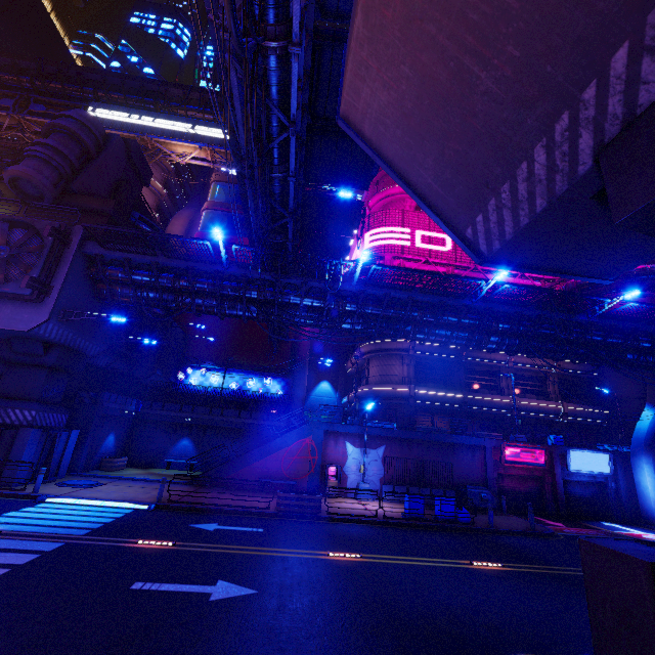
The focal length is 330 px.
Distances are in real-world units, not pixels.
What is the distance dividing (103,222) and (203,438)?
1840cm

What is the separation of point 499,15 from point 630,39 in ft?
5.38

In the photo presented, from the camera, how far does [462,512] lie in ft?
57.3

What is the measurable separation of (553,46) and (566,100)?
0.67 metres

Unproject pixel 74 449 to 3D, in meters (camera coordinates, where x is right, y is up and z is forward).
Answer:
(-16.22, -7.83, 20.97)

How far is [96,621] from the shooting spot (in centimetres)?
623

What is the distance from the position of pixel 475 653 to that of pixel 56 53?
369 feet

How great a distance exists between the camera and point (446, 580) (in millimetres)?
9820

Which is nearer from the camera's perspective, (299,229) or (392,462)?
(392,462)

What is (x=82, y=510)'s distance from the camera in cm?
1368

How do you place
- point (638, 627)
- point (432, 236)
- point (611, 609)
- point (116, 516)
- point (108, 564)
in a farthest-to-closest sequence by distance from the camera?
1. point (432, 236)
2. point (116, 516)
3. point (108, 564)
4. point (611, 609)
5. point (638, 627)

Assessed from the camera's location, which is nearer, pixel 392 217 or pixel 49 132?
pixel 49 132

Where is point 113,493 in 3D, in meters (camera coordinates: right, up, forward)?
(-10.72, -8.32, 16.38)

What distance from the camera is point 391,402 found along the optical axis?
3028 centimetres

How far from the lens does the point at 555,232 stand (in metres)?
6.03

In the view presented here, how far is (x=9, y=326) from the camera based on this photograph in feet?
52.2

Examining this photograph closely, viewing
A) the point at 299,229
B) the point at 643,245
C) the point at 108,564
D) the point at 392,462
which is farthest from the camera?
the point at 299,229

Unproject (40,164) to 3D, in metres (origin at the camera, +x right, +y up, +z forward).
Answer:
(-18.76, 10.67, 21.41)

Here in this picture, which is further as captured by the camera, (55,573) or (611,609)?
(55,573)

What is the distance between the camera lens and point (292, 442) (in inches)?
887

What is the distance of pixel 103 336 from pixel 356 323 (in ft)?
53.6

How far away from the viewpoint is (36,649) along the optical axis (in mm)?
5344

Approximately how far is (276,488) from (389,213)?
2867 centimetres
